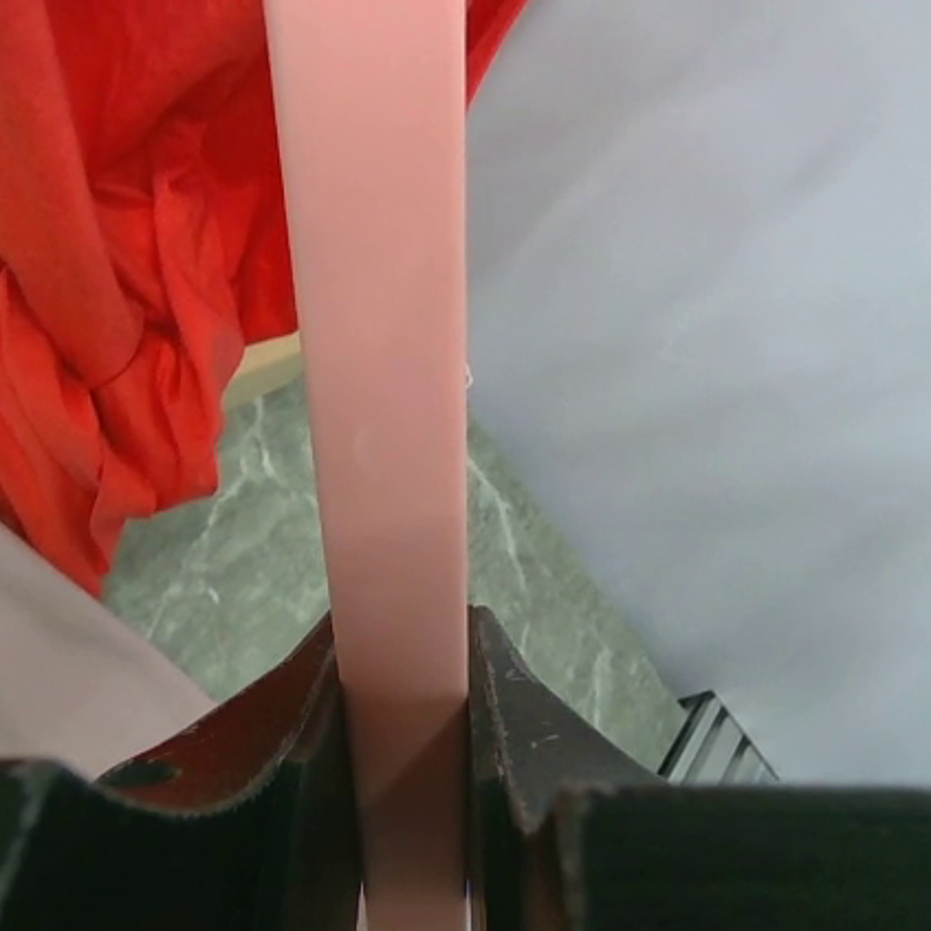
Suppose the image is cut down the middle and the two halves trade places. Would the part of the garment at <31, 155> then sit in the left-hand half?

No

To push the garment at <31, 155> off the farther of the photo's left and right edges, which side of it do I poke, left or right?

Left

